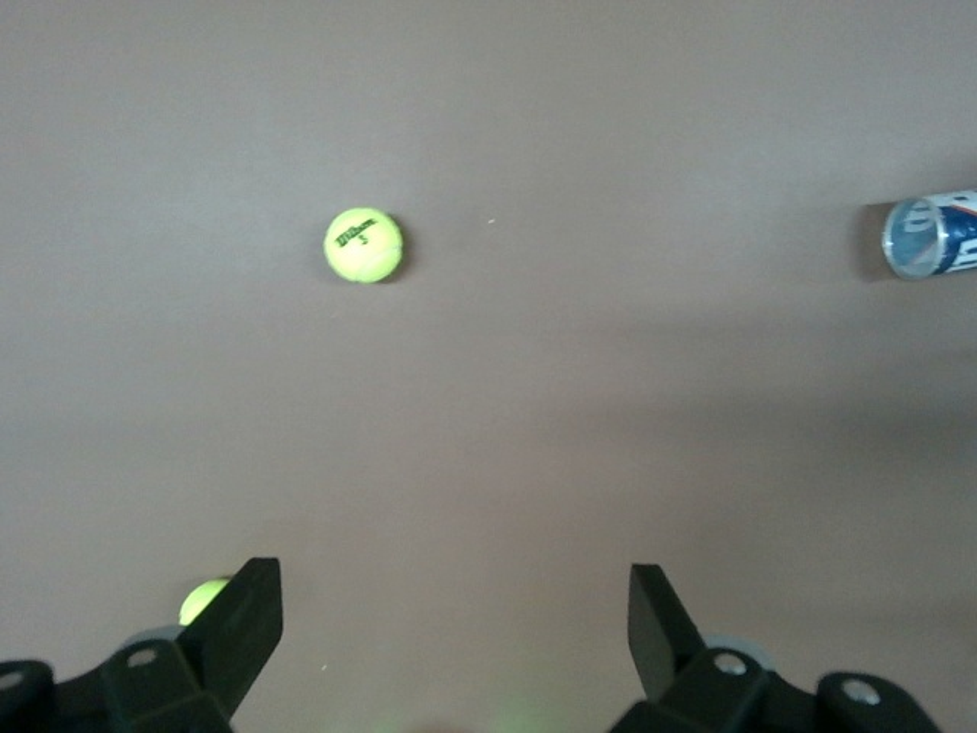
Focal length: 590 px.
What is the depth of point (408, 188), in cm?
57.9
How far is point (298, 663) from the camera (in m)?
0.678
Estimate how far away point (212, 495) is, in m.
0.639
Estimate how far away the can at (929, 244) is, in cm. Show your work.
Actual size ≈ 7.2 cm
Edges: (929, 196), (929, 275)
Size in the image = 275 − 196 = 79 px
Depth = focal length × actual size / size in the image = 590 × 7.2 / 79 = 53.8 cm
